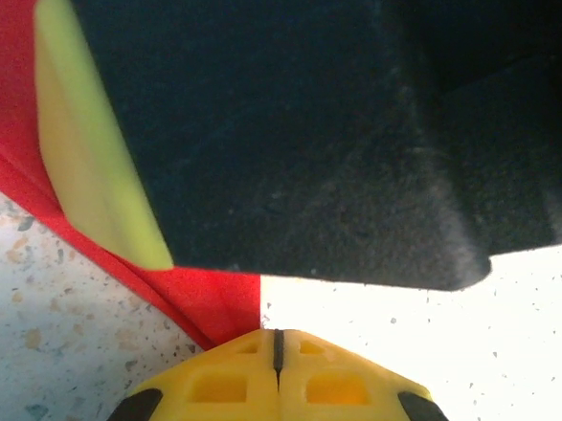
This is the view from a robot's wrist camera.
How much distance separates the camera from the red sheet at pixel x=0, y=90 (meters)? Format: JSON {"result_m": 0.070}
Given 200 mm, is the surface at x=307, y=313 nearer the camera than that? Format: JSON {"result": true}
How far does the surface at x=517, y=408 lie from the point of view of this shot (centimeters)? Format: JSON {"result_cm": 15.0}
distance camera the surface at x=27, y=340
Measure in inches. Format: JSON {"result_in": 2.8}
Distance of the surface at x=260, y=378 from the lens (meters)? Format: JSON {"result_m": 0.066}
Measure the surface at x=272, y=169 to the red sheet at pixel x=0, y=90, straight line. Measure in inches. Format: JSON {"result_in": 2.5}
